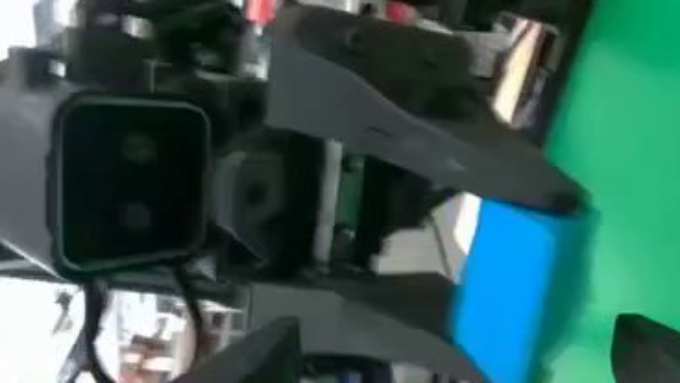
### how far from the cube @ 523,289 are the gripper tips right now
Around 1.6 cm

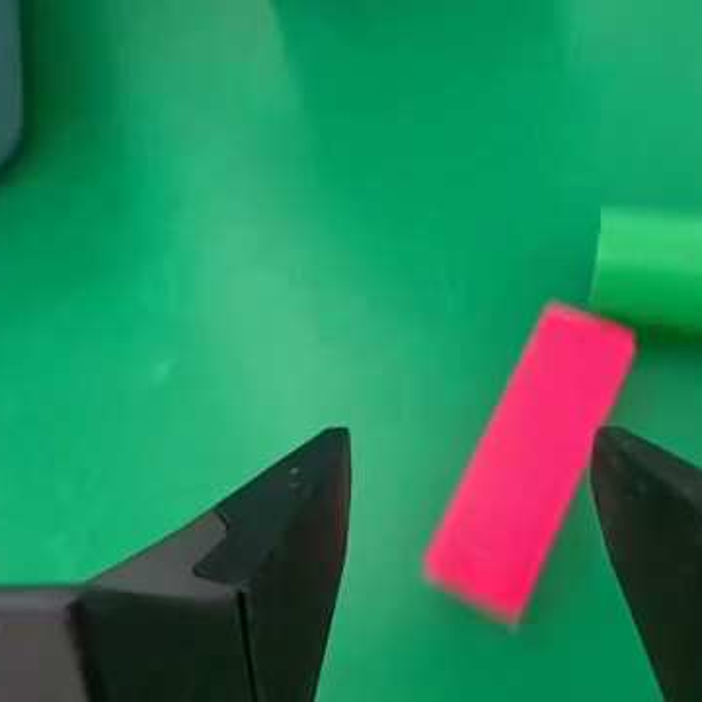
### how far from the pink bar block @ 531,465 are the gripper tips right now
Around 4.3 cm

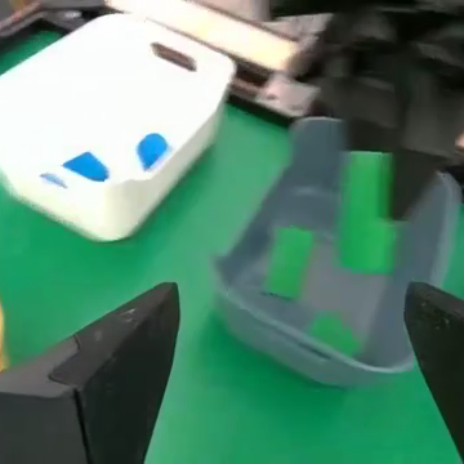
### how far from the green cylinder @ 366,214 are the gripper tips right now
Around 11.9 cm

